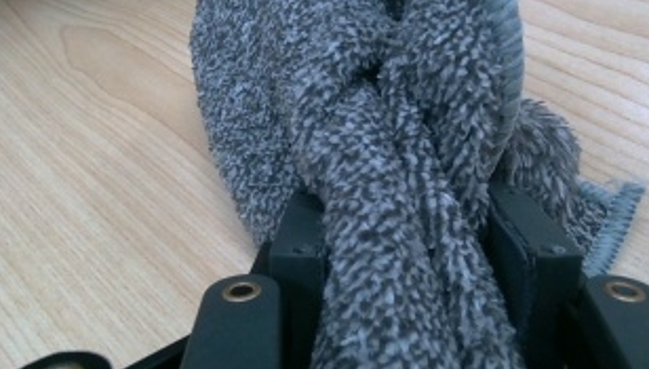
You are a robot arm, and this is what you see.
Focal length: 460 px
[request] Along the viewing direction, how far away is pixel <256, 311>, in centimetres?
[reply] 6.5
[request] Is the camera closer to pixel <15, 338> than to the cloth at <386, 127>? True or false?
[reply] False.
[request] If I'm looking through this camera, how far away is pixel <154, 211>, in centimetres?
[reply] 14.2
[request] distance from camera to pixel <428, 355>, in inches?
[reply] 2.5
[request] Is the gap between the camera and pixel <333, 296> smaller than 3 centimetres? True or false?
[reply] False.
